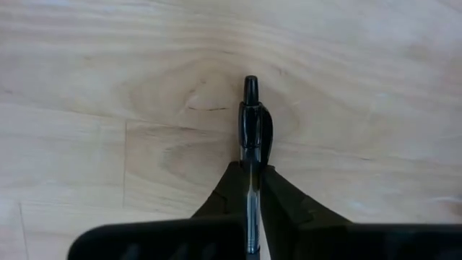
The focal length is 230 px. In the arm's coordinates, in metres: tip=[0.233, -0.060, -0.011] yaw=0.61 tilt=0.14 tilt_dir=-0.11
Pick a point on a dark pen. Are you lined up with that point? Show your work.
Dark pen: at (250, 151)
Going straight down, the gripper lands at: (254, 173)
Error right in the image ≈ -0.004 m
Error up in the image ≈ 0.015 m
Image right, in the arm's axes = (cos(yaw), sin(yaw)) = (cos(0.61), sin(0.61)) = (0.820, 0.573)
Image up, in the arm's axes = (-sin(yaw), cos(yaw)) = (-0.573, 0.820)
Move = error right × image right + error up × image up = -0.004 × (0.820, 0.573) + 0.015 × (-0.573, 0.820) = (-0.012, 0.010) m
New position = tip + move = (0.233, -0.060) + (-0.012, 0.010) = (0.221, -0.050) m
Length of the move = √((-0.012)² + 0.010²) = 0.016 m
Lined up (within 0.02 m)? 0.016 < 0.02, so yes
